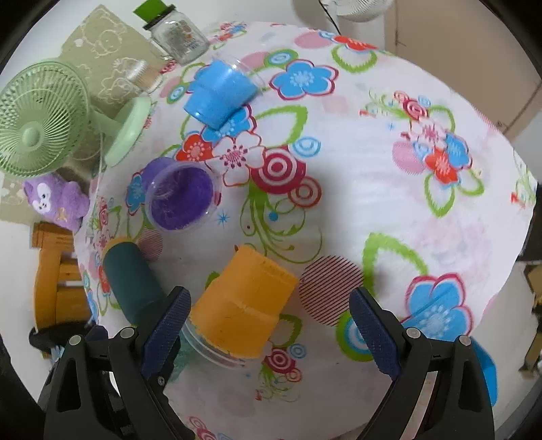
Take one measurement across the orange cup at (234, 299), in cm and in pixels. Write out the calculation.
Actual size ≈ 5.8 cm
Edge pixels: (209, 283), (276, 326)
Size in pixels = √((276 - 209)² + (326 - 283)²) = 80 px
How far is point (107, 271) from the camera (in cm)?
20.7
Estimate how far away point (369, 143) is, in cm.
16.7
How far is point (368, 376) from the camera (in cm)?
14.1
